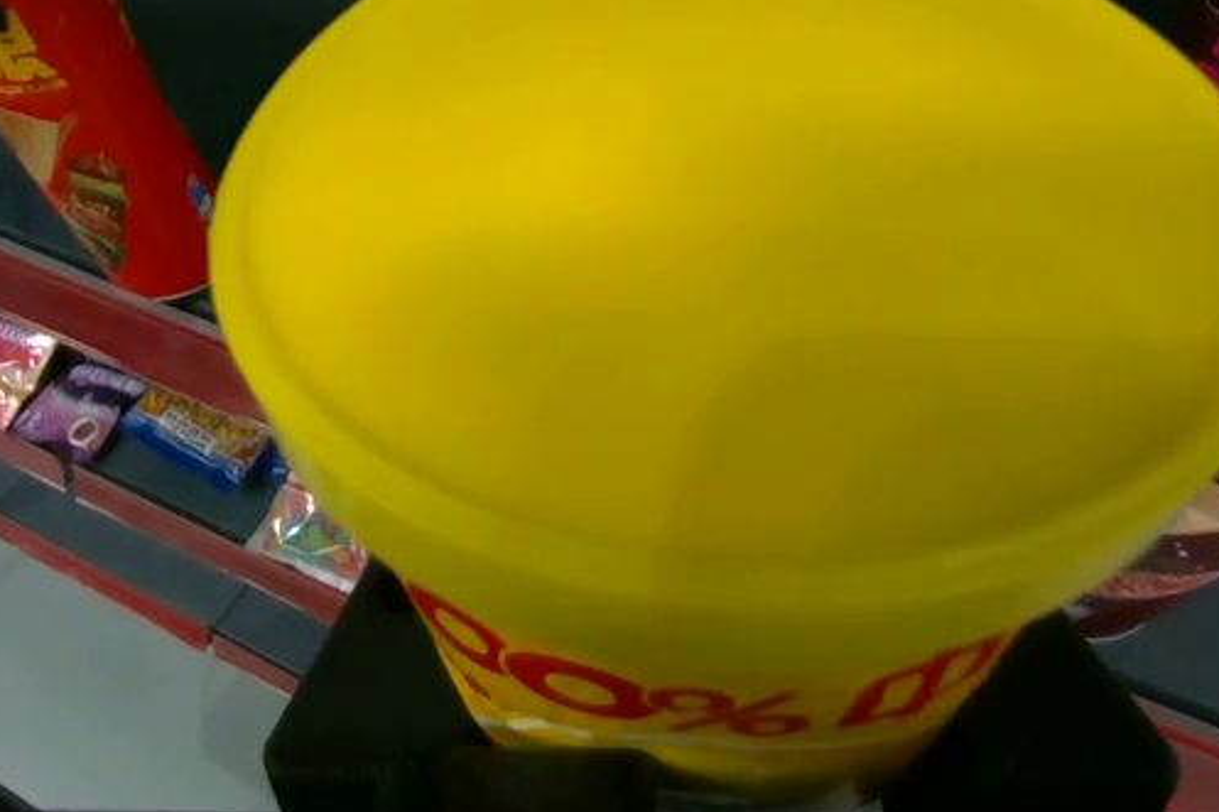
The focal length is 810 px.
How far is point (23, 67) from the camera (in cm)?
28.1
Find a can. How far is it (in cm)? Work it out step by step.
Pixel: (55, 79)
Edges: (23, 164), (149, 66)
Size in pixels = sqrt((149 - 23)^2 + (164 - 66)^2) = 160 px
True size ≈ 6.2 cm
Depth = focal length * true size / size in pixels = 810 * 6.2 / 160 = 31.4 cm
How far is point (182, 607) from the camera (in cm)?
115.3
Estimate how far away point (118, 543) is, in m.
1.204
